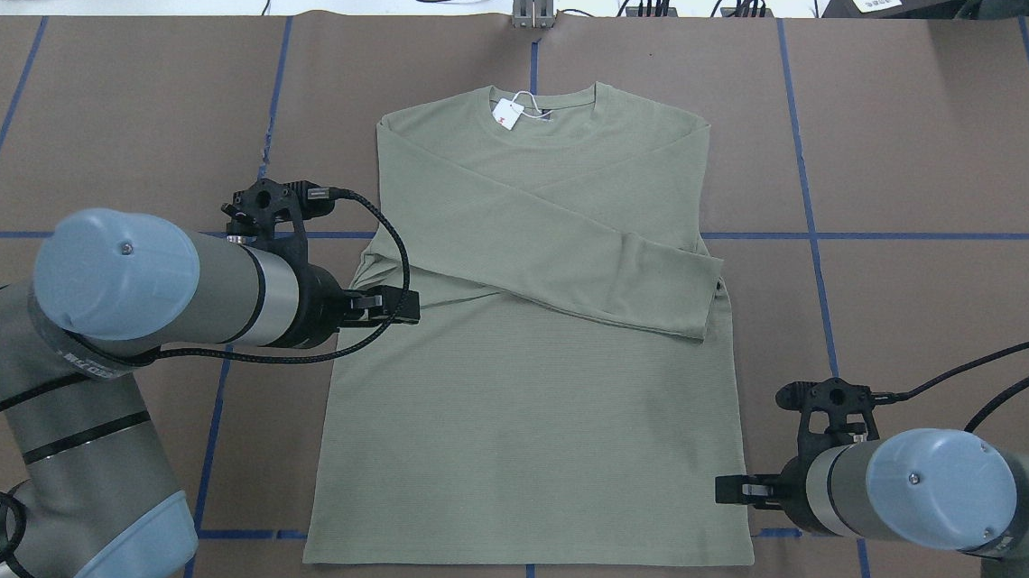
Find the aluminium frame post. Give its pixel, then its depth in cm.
(533, 7), 99.1 cm
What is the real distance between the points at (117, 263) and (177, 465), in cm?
16.3
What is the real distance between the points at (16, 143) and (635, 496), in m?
1.03
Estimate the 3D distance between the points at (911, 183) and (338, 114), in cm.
86.9
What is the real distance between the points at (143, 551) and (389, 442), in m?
0.39
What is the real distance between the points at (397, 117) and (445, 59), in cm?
14.0
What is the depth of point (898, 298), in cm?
86.6
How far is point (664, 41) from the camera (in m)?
1.03
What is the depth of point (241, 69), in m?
0.99
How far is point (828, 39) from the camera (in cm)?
102.9
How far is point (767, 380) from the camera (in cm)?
82.7
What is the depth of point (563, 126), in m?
0.96
